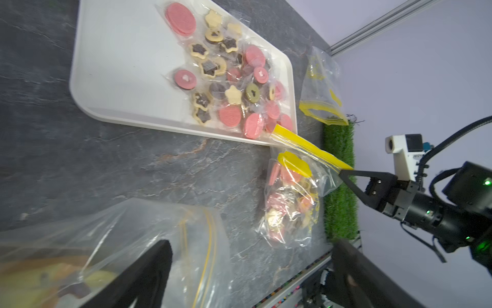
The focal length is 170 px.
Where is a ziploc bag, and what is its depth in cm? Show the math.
Pixel: (305, 169)
Edge pixels: (263, 237), (315, 146)
Size in the image = sqrt((315 - 263)^2 + (237 - 146)^2) = 105 px
Physical size ≈ 19.3 cm
Depth = focal length * physical size / size in the image = 170 * 19.3 / 105 = 31.2 cm
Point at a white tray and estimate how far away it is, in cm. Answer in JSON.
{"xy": [127, 51], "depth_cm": 22.0}
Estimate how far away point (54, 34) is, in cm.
18.2
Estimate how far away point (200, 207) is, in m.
0.262
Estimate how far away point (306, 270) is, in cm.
41.6
